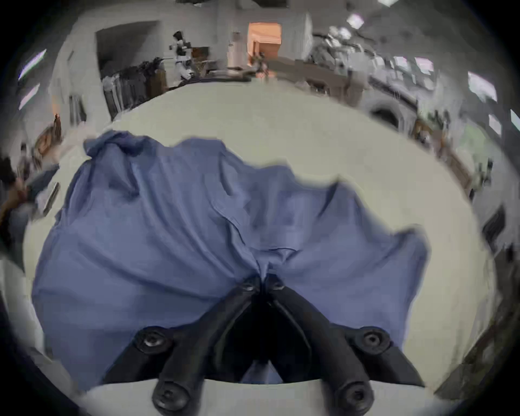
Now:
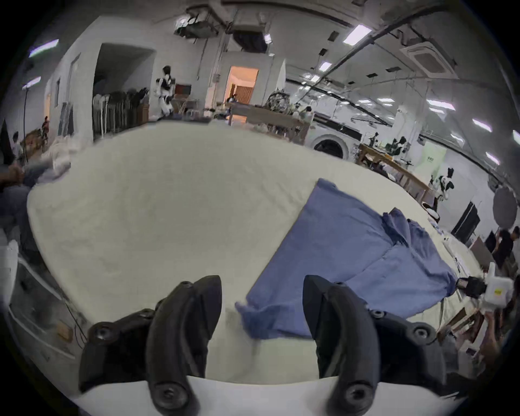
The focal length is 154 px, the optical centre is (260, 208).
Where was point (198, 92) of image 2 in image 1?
[218, 52]
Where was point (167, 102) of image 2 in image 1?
[186, 67]
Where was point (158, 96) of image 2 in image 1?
[174, 63]
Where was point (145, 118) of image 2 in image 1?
[164, 86]
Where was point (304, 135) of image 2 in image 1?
[356, 97]
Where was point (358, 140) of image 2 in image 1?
[414, 111]
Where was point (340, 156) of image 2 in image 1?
[396, 126]
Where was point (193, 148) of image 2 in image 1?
[258, 122]
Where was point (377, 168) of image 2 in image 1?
[419, 138]
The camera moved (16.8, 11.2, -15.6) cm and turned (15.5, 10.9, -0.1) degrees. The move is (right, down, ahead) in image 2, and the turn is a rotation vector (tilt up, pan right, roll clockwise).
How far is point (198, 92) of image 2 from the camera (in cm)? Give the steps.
Match in image 1: (218, 52)
Lens distortion: too large to triangulate
Depth by eye ≈ 443.4 cm
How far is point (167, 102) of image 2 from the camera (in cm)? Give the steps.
Match in image 1: (186, 67)
Lens distortion: too large to triangulate
Depth by eye ≈ 257.2 cm
